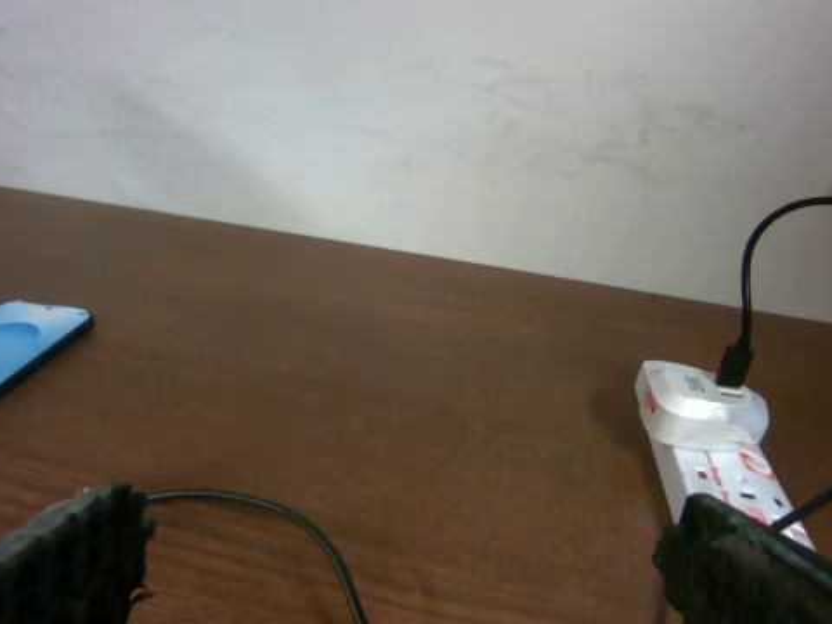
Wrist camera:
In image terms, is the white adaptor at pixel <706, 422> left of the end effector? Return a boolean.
false
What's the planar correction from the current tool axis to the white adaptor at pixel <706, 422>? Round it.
It's 0.18 metres right and 0.13 metres down in the gripper's frame.
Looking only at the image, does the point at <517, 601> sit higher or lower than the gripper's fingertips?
The point at <517, 601> is lower in the image.
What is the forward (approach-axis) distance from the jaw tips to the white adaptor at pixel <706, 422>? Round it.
About 0.21 metres along the axis.
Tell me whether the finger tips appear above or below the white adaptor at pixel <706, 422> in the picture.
The finger tips appear below the white adaptor at pixel <706, 422> in the picture.
